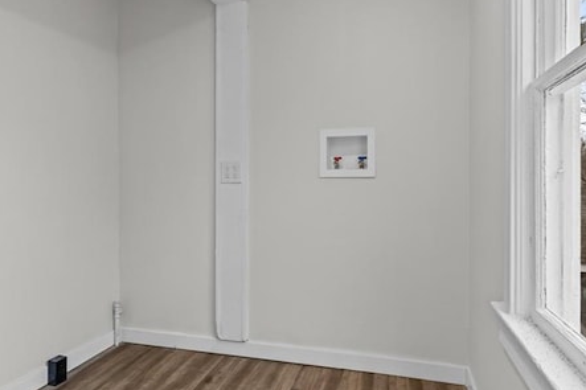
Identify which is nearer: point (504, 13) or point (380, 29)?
point (504, 13)

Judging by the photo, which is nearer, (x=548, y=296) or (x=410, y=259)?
(x=548, y=296)

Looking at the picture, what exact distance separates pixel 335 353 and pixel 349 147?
119 centimetres

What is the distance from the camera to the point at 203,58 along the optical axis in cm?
247

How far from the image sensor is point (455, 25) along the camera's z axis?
2.09m

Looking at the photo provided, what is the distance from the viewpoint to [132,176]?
263 cm

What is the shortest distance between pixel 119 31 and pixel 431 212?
2298 mm

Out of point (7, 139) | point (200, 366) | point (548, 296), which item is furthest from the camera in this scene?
point (200, 366)

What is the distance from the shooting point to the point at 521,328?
1121 millimetres

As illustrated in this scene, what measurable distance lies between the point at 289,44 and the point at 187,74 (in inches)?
27.1

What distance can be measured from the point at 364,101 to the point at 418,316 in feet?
4.05

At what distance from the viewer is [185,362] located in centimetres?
238

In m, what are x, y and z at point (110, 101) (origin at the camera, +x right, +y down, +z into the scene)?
(-1.19, -0.62, 2.56)

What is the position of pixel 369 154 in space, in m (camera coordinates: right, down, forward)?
(0.43, -0.23, 2.23)

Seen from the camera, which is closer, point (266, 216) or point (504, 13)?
point (504, 13)

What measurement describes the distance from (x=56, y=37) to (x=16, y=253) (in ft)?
3.83

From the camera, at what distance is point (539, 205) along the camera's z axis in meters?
1.13

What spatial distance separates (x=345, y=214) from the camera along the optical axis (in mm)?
2296

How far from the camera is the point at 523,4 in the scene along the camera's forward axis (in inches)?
46.1

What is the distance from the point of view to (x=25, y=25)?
1.97 metres

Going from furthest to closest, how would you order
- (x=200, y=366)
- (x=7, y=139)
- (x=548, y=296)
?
(x=200, y=366) → (x=7, y=139) → (x=548, y=296)

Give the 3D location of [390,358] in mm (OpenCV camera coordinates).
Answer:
(542, 905, 2234)

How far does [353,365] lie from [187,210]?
136 cm
